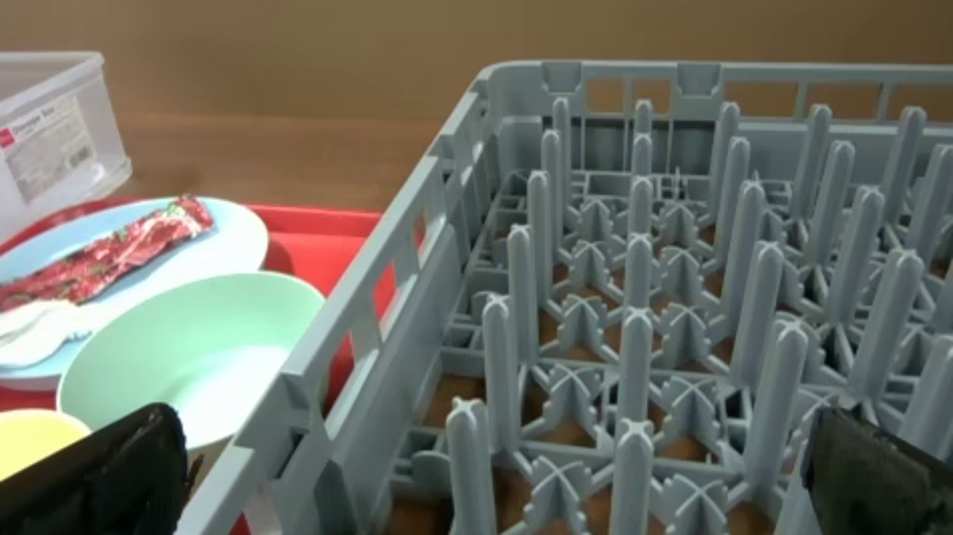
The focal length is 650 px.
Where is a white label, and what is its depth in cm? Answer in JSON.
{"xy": [45, 141], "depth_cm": 48.3}
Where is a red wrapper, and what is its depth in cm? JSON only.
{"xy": [75, 278], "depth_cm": 41.1}
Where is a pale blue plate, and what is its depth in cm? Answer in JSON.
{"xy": [228, 252], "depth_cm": 43.8}
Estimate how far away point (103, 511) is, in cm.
7.6
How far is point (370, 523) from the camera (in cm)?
25.2
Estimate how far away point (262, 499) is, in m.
0.19
